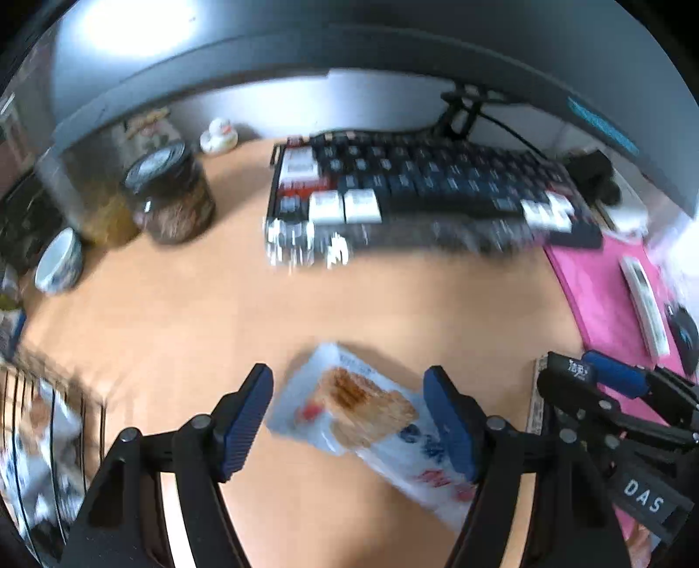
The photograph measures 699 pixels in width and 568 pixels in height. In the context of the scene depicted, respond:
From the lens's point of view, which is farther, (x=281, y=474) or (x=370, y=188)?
(x=370, y=188)

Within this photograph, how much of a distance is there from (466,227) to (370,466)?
0.470 ft

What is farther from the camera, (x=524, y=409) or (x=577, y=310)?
(x=577, y=310)

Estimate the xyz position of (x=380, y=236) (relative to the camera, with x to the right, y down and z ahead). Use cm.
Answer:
(2.0, -3.5, 15.8)

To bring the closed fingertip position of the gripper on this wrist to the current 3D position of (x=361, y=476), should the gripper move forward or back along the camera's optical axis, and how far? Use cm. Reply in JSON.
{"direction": "back", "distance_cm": 2.6}

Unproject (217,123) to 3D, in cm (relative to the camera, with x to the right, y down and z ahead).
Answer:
(-13.9, -18.3, 21.9)

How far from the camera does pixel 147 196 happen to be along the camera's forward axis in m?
0.134

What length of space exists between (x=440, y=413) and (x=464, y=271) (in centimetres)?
10.6

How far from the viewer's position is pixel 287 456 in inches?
4.26

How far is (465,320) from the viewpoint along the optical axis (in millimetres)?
148

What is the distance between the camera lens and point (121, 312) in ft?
0.469

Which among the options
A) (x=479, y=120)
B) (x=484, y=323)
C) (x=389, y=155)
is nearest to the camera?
(x=484, y=323)

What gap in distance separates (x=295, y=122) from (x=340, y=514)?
1.088 ft

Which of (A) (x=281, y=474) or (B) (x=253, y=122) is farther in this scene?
(B) (x=253, y=122)

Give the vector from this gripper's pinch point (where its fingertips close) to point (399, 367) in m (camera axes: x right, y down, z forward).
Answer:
(0.027, 0.002, 0.003)

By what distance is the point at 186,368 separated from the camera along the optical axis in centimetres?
12.8

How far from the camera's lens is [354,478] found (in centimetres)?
10.4

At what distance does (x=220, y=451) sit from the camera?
0.207 ft

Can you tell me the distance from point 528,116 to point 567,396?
0.328 m

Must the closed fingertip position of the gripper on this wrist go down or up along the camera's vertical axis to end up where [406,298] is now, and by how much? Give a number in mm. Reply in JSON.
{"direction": "up", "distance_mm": 33}

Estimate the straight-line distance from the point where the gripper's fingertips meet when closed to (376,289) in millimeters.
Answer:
49

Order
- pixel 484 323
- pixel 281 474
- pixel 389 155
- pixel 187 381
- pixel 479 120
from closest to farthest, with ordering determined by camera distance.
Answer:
pixel 281 474, pixel 187 381, pixel 484 323, pixel 389 155, pixel 479 120

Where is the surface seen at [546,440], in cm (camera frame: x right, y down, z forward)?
(6.6, 4.8, 6.1)

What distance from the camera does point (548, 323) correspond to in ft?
0.487

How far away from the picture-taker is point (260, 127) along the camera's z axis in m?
0.246

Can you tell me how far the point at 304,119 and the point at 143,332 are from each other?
0.254 m
